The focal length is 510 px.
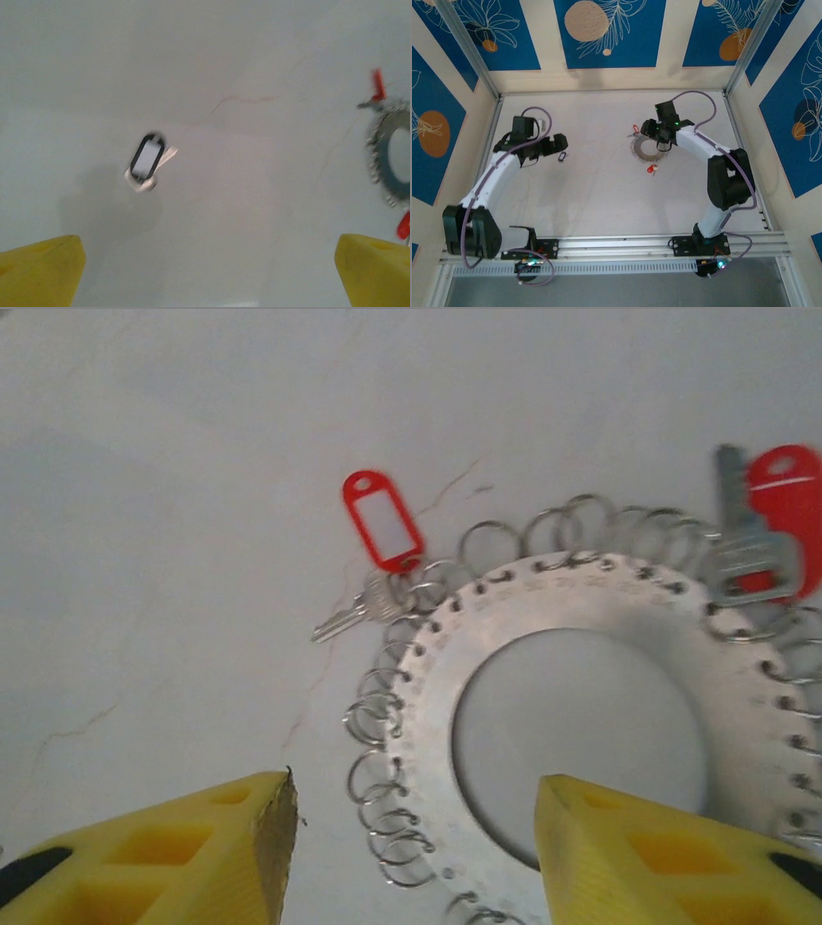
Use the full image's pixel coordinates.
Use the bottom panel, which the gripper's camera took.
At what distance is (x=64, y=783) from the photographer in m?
0.294

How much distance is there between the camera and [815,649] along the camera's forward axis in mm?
150

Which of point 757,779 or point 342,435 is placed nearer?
point 757,779

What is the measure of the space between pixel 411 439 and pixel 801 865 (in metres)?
0.187

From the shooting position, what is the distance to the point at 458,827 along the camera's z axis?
193 millimetres

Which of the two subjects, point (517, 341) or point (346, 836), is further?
point (346, 836)

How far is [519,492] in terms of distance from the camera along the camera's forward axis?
0.622 ft

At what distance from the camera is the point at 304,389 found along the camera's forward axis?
235 millimetres

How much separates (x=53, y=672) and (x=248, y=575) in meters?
0.161

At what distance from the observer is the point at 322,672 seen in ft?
0.729

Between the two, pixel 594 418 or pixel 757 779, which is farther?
pixel 594 418

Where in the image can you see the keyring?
[591, 595]

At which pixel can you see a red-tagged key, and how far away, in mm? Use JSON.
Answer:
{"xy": [381, 521], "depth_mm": 213}

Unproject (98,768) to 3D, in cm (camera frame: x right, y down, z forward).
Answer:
(-17.5, 8.6, 28.2)

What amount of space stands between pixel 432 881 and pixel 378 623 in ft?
0.342

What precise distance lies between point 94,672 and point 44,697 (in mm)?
50

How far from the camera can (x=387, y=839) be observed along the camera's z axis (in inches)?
8.08

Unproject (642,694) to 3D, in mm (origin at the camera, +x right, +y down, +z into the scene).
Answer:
(79, 26, 169)

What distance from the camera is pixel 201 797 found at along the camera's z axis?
79mm
